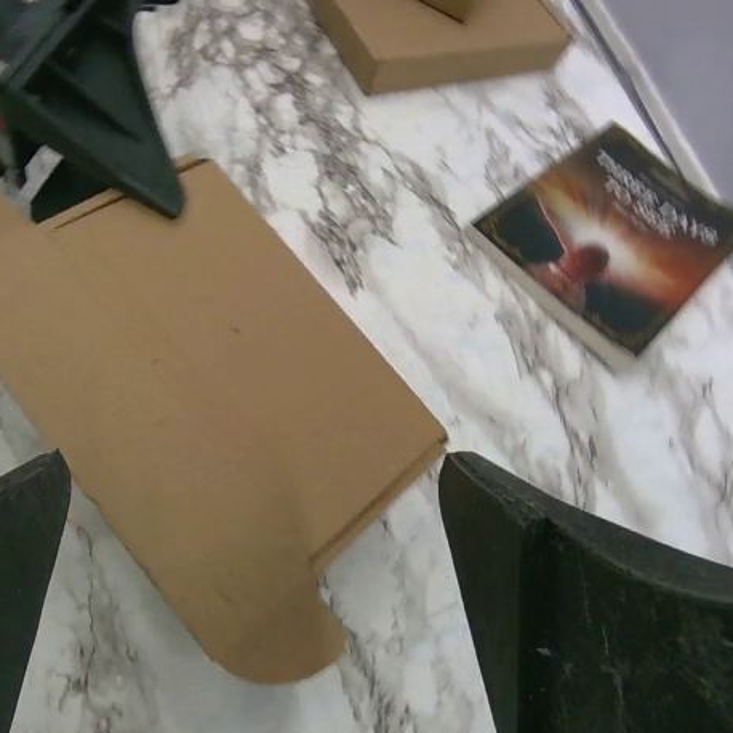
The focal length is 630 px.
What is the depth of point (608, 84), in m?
0.576
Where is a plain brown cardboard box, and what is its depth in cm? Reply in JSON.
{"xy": [397, 44], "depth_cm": 48.2}
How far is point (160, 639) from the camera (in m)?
0.298
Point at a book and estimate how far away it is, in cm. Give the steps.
Position in the image: (607, 239)
Opposite edges: (548, 170), (688, 296)
Span in pixels = sqrt((688 - 548)**2 + (296 - 170)**2) = 188 px
Real span ~ 14.0 cm
Depth = focal length * real span / span in pixels = 630 * 14.0 / 188 = 46.9 cm
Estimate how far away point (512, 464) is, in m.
0.378
